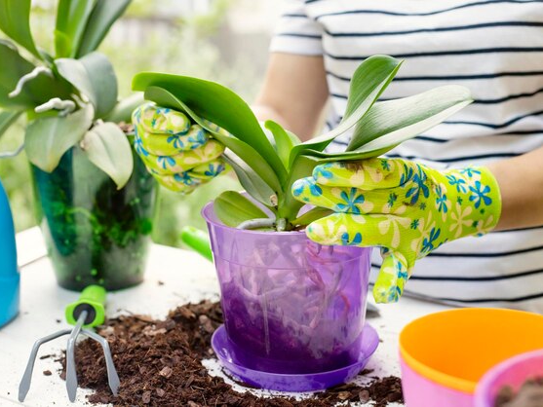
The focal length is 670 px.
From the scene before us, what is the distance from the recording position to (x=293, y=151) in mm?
574

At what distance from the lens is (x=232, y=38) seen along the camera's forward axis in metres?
3.44

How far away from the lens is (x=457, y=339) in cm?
51

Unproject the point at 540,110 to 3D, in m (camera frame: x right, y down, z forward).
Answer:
(0.37, -0.13, 0.92)

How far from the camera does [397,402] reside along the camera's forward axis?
617mm

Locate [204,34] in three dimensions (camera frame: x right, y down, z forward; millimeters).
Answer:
(-334, -841, 3315)

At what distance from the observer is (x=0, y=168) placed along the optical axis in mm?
2307

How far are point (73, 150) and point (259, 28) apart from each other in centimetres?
273

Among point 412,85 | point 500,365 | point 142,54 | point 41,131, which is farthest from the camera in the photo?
point 142,54

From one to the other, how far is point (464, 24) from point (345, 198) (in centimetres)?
47

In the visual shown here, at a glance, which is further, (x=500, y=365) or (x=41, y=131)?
(x=41, y=131)

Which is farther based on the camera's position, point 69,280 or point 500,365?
point 69,280

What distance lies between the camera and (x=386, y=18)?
96 centimetres

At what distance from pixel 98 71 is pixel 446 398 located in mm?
601

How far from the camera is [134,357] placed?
0.67 m

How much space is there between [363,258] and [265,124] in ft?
0.51

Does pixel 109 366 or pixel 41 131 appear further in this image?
pixel 41 131

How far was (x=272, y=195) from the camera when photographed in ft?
2.10

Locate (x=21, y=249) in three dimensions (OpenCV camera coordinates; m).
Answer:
(-0.39, 0.07, 1.03)

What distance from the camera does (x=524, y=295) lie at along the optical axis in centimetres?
93

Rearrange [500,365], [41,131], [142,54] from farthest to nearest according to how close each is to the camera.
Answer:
[142,54] → [41,131] → [500,365]

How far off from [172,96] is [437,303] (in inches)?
18.9

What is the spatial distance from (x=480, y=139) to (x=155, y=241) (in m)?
0.51
